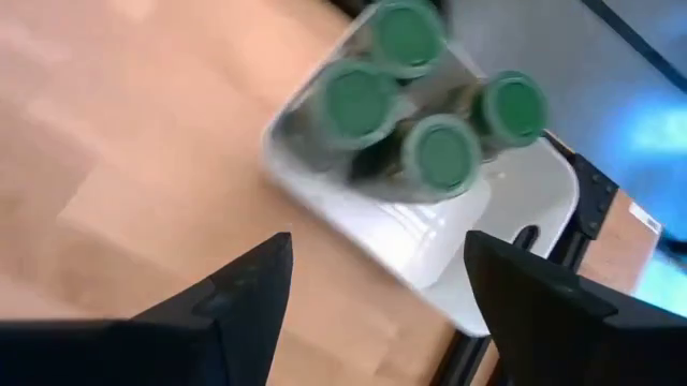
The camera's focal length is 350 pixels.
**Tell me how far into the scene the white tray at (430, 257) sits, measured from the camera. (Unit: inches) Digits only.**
12.0

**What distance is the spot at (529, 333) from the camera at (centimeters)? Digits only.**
7.5

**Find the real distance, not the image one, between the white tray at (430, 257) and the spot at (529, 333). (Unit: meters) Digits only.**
0.233

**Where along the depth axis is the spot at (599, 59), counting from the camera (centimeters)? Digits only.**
154.7

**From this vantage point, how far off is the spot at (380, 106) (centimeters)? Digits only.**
17.3

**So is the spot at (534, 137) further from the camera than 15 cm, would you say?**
yep

